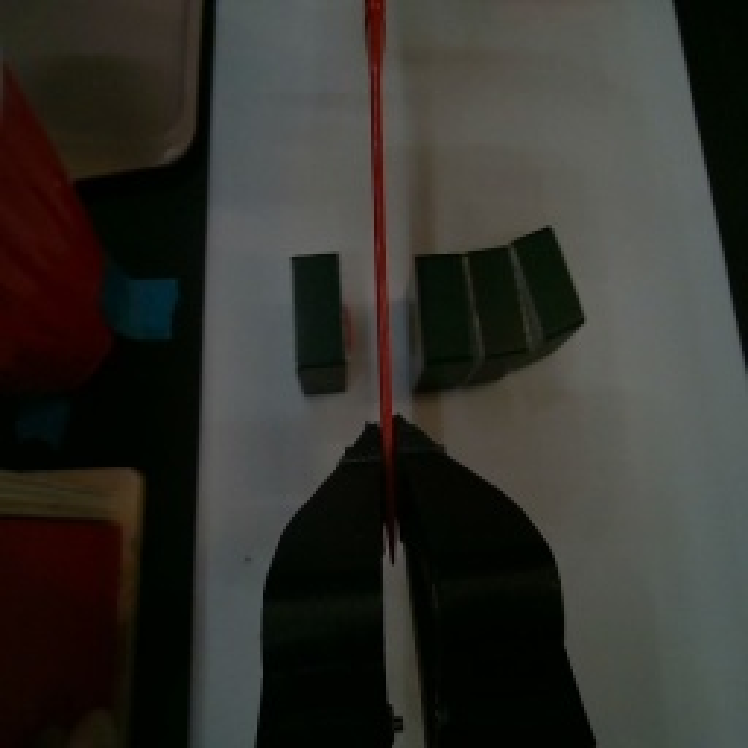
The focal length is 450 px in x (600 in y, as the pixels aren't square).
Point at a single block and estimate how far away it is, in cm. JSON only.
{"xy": [317, 319], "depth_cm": 17.4}
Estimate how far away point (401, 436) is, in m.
0.12
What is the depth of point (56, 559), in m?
0.15
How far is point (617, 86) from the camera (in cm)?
23.8
